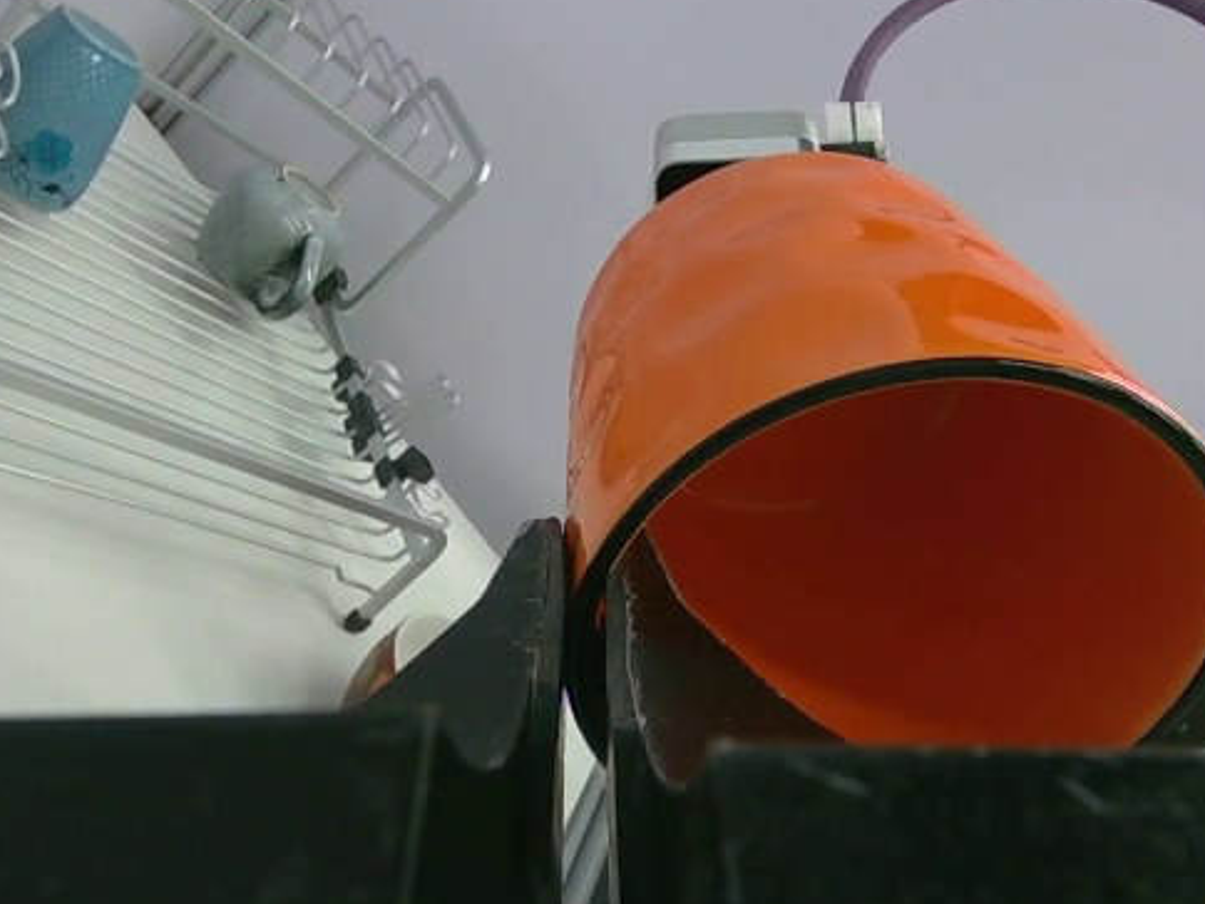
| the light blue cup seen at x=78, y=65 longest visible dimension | 11.4 centimetres. |
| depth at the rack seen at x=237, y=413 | 68.4 centimetres. |
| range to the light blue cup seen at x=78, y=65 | 55.7 centimetres. |
